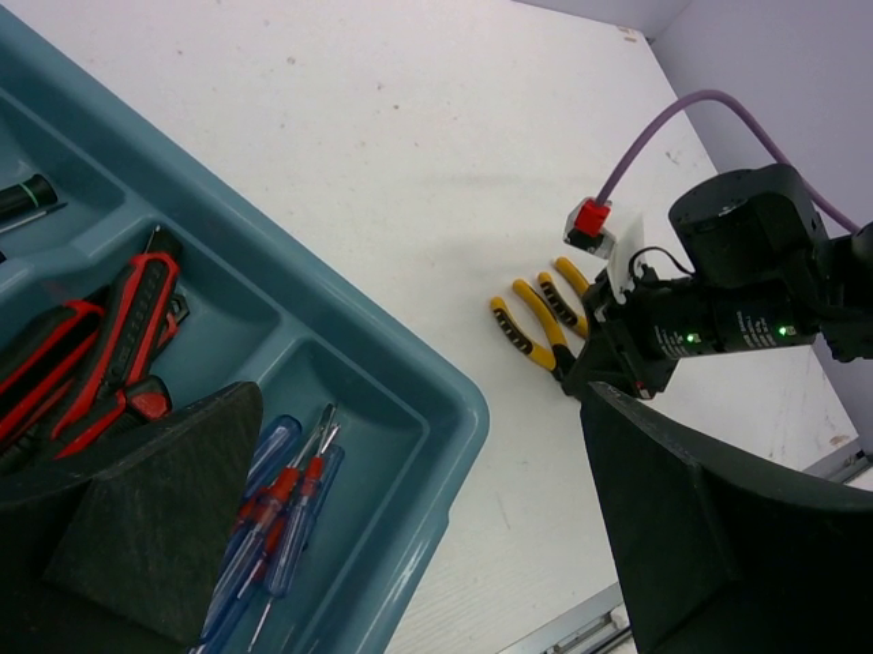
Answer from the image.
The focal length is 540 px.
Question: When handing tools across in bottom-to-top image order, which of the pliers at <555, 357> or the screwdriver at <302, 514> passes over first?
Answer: The screwdriver.

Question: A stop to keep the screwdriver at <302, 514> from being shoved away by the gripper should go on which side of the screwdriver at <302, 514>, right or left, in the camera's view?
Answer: Left.

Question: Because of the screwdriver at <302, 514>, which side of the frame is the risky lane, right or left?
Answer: Left.

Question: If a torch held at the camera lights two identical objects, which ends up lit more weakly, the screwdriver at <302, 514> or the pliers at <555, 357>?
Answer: The pliers.

